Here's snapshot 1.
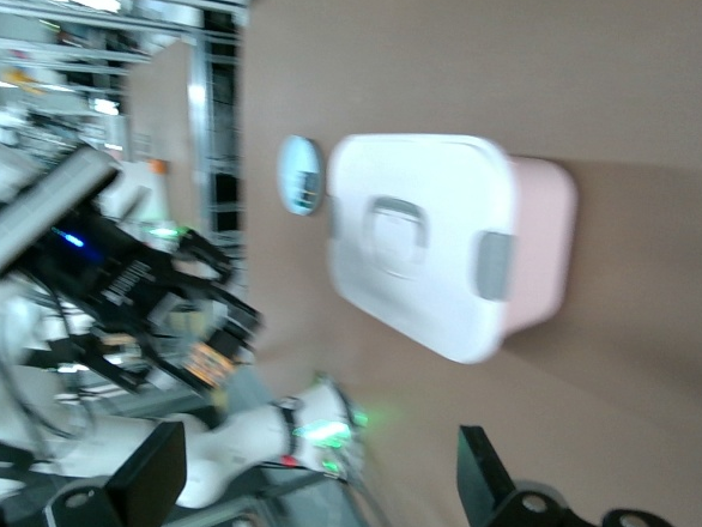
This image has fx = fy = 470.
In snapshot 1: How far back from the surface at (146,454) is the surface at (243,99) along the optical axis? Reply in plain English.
Subtracting the depth of the surface at (146,454) from that of the surface at (243,99) gives 131.6cm.
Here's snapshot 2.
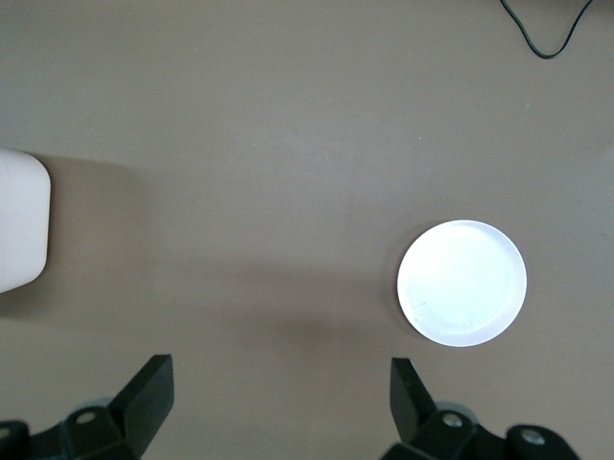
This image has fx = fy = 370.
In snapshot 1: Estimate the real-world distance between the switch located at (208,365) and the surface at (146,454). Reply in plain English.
The distance from the switch located at (208,365) to the surface at (146,454) is 25.9cm.
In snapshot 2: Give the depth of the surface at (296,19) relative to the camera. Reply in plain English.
The image puts the surface at (296,19) at a depth of 52.7cm.
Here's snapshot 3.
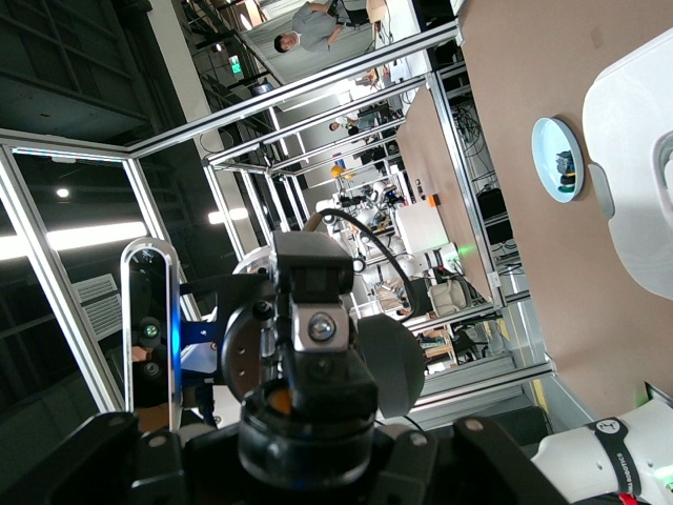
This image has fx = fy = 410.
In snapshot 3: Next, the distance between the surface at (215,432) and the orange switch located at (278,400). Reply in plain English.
The distance separating the surface at (215,432) and the orange switch located at (278,400) is roughly 2.8cm.
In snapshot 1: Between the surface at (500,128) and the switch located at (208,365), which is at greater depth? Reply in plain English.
Between the surface at (500,128) and the switch located at (208,365), the object deeper in the scene is the surface at (500,128).
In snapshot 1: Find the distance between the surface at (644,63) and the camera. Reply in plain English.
From where the picture was taken, the surface at (644,63) is about 44.2cm away.
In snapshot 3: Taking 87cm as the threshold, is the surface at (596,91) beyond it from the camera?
Nope.
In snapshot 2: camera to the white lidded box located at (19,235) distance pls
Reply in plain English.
From where the picture was taken, the white lidded box located at (19,235) is about 48.3cm away.
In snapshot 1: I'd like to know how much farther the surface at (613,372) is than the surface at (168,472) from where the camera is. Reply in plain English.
Seen from the camera, the surface at (613,372) lies further off than the surface at (168,472) by about 36.6cm.
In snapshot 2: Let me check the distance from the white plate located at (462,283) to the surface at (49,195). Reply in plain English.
In the real scene, the white plate located at (462,283) and the surface at (49,195) are separated by 62.5cm, point to point.
